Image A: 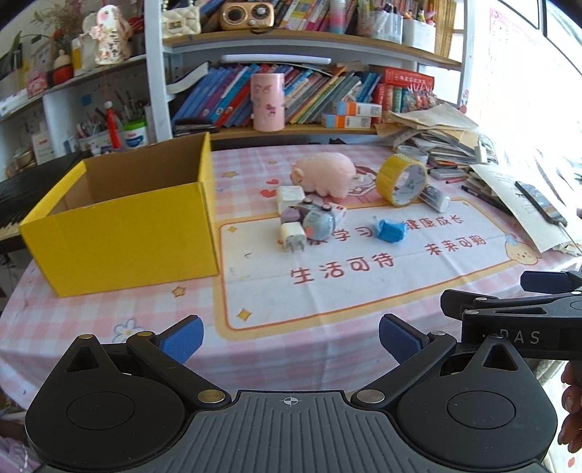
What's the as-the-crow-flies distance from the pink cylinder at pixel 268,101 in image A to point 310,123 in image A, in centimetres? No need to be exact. 18 centimetres.
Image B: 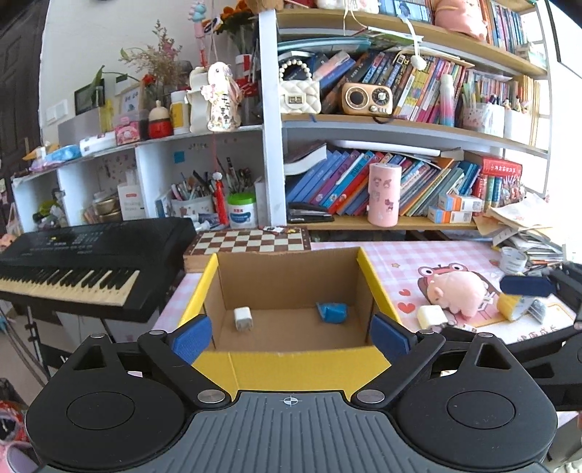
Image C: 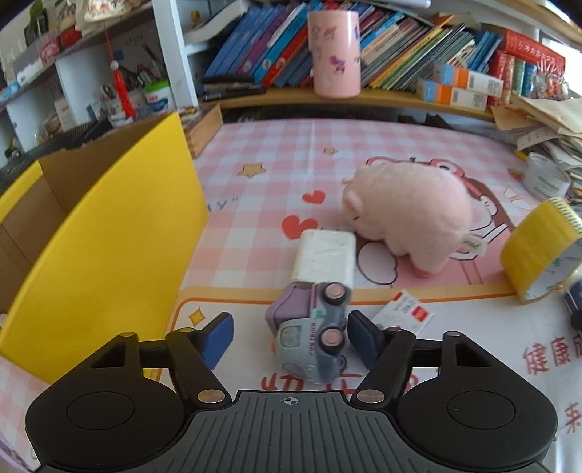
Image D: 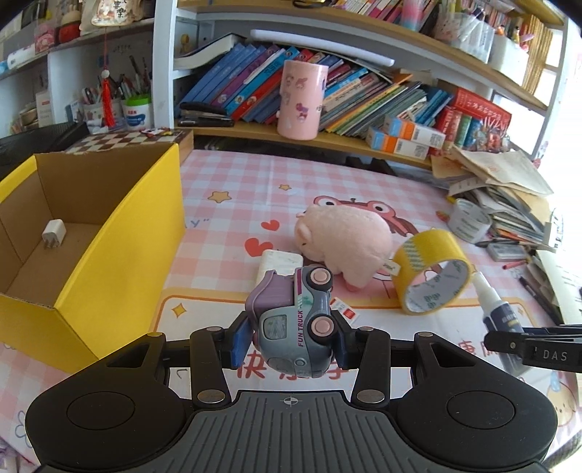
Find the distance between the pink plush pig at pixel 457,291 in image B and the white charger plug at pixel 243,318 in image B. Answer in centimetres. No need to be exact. 36 centimetres.
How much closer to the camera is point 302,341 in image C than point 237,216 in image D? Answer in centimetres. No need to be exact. 23 centimetres.
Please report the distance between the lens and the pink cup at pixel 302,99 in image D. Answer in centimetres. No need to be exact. 46 centimetres.
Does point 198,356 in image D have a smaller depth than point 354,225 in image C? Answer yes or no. Yes.
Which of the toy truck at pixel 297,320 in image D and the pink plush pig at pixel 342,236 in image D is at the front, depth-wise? The toy truck.
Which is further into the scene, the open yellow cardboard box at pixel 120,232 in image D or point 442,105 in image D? Point 442,105 in image D.
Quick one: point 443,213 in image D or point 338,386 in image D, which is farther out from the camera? Point 443,213 in image D.
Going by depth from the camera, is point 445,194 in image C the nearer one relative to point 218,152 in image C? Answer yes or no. Yes.
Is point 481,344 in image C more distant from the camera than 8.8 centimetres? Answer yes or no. Yes.
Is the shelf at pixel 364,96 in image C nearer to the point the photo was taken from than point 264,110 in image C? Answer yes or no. Yes.
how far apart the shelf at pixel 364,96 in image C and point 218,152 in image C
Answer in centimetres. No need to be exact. 28 centimetres.
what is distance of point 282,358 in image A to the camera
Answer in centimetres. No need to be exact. 24 centimetres.
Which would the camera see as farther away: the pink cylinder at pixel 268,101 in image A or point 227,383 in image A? The pink cylinder at pixel 268,101 in image A.
